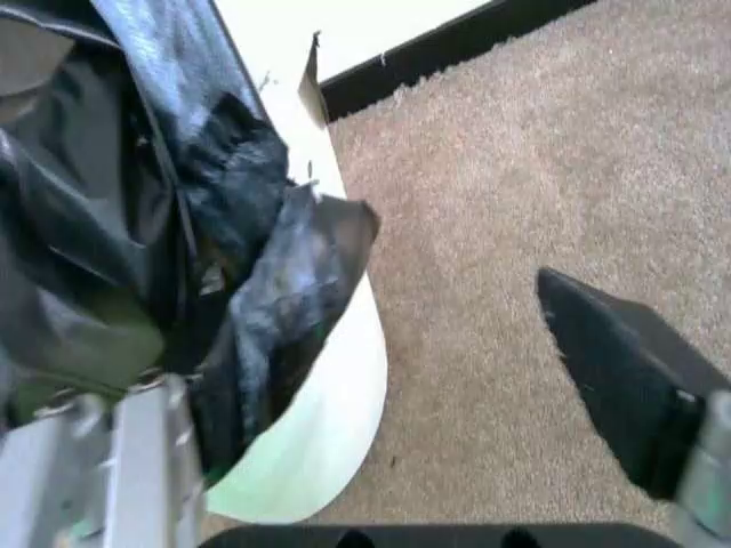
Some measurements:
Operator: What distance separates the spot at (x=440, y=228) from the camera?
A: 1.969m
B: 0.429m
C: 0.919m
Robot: B: 0.429m
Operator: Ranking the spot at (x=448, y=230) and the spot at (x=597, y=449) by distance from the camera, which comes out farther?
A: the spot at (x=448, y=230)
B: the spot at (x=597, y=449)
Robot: A: the spot at (x=448, y=230)
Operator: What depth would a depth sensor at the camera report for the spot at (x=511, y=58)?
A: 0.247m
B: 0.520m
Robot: B: 0.520m
